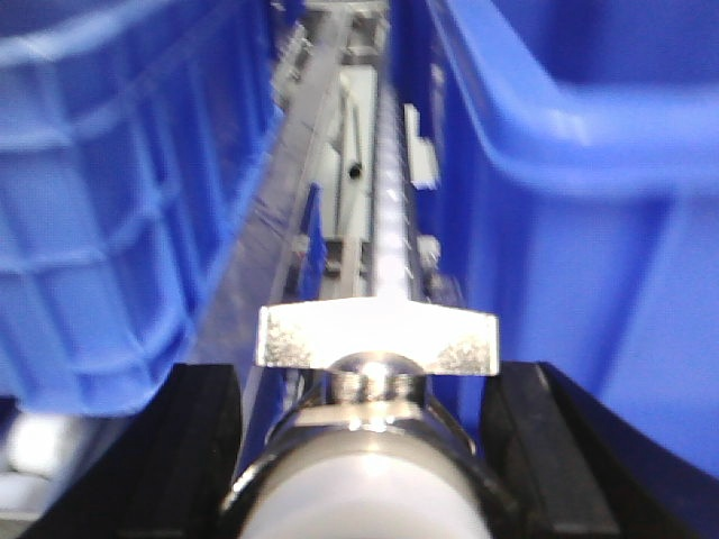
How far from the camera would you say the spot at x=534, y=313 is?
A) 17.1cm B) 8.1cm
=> A)
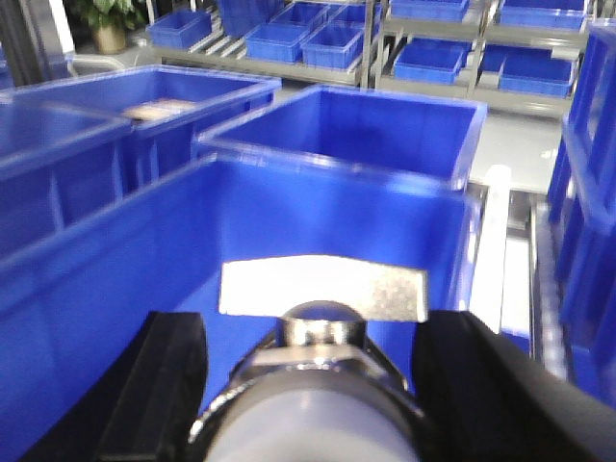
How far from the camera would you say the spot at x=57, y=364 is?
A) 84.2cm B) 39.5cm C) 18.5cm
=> B)
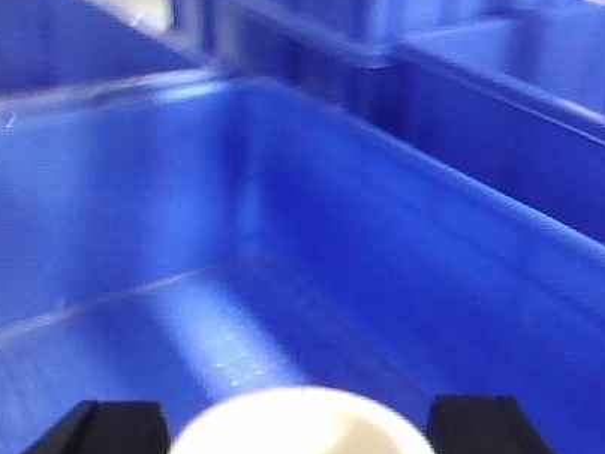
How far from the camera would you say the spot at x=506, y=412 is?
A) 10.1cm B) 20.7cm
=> A)
